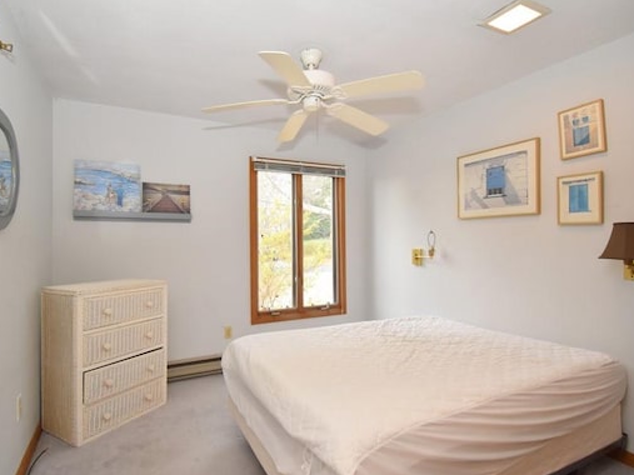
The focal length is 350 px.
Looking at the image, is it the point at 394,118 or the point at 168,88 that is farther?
the point at 394,118

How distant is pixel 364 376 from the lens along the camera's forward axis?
1.67m

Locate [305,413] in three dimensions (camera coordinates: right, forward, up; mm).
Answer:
(-48, 1354, -683)

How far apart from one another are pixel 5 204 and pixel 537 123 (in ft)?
10.5

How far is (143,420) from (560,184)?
3.24m

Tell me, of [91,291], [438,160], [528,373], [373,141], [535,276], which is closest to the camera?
[528,373]

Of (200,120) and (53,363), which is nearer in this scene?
(53,363)

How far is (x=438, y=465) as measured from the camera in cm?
130

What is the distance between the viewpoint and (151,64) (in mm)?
2326

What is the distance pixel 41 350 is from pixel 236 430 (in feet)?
4.65

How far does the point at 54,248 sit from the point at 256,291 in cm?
180

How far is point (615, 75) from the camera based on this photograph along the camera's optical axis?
222 cm

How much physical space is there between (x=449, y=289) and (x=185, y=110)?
2.84 metres

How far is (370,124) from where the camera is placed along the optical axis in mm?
2326

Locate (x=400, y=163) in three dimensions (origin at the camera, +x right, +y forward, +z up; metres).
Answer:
(0.85, 3.73, 0.76)

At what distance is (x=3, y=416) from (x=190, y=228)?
2009mm

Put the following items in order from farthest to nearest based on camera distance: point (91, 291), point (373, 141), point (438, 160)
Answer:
point (373, 141), point (438, 160), point (91, 291)

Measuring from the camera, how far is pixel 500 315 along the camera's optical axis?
9.14 feet

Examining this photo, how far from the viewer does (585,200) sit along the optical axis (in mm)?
2317

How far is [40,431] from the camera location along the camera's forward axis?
2.15 meters

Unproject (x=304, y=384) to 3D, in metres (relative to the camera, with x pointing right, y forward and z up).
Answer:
(-0.06, 1.56, -0.66)

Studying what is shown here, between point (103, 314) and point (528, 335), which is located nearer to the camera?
point (103, 314)

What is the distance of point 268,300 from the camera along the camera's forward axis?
368 cm
